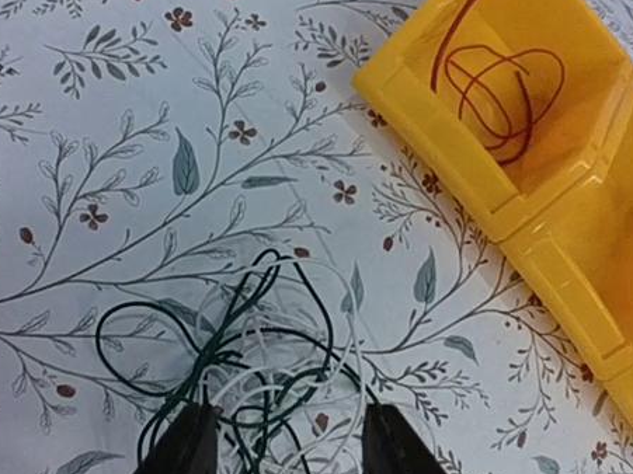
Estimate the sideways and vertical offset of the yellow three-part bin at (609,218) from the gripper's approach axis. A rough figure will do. Right: 0.25 metres, down: 0.08 metres.
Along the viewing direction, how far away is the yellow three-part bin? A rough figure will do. Around 0.32 metres.
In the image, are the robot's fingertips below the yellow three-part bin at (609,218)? Yes.
